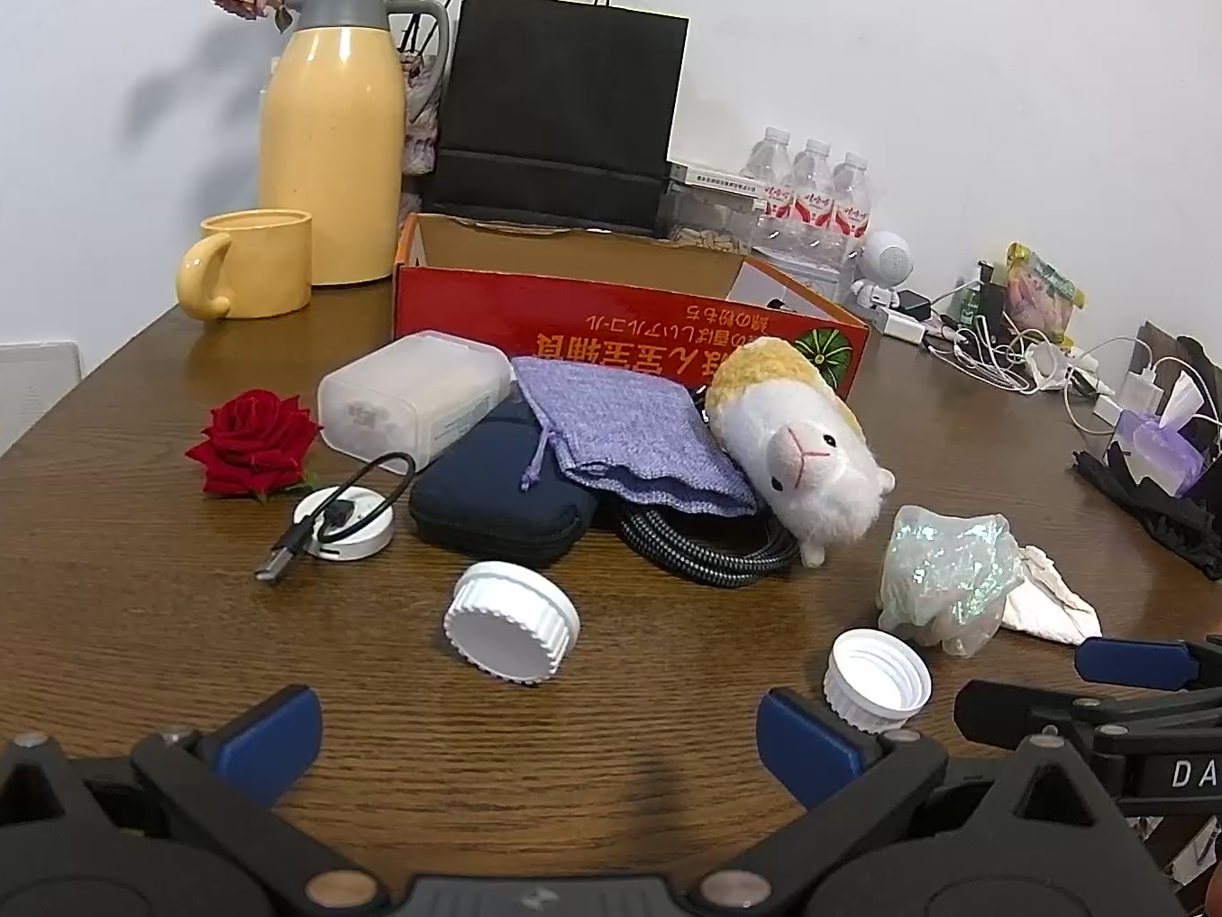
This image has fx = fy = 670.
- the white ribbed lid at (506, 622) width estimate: 1.5 in
